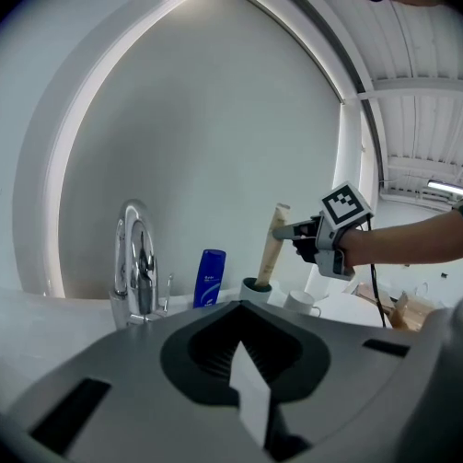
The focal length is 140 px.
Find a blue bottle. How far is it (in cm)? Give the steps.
Location: (211, 279)
Endpoints: (197, 277), (221, 281)
Apparent span = sqrt((221 - 197)**2 + (281 - 277)**2) = 24 px
Real span ~ 4.9 cm
Depth = focal length * real span / apparent span = 140 * 4.9 / 24 = 28.6 cm
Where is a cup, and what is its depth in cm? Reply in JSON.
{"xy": [255, 294], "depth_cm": 31.1}
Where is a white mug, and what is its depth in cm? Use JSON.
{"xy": [304, 301], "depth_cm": 36.3}
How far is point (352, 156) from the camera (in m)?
0.875
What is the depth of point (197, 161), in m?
0.387
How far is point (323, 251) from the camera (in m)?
0.230
